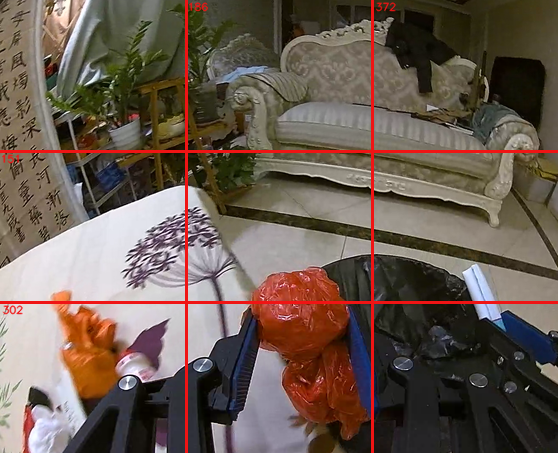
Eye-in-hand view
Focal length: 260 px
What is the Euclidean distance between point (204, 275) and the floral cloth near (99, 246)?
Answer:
Straight line: 16.8 centimeters.
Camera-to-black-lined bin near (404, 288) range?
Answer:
I'd estimate 32.5 centimeters.
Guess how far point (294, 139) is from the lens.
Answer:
Estimated at 140.5 centimeters.
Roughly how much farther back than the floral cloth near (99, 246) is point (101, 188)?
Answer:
Just about 86.3 centimeters.
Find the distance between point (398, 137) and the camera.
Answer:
119.0 centimeters from the camera.
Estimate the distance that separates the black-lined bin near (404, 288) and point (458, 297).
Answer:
roughly 7.9 centimeters
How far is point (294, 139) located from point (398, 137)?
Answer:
Approximately 56.8 centimeters.
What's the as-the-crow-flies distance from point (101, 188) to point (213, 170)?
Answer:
It's about 62.8 centimeters.
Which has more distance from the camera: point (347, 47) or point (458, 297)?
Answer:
Point (347, 47), by depth.
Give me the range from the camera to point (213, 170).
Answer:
Approximately 134.8 centimeters.
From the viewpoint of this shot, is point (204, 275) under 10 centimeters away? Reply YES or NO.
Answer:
NO
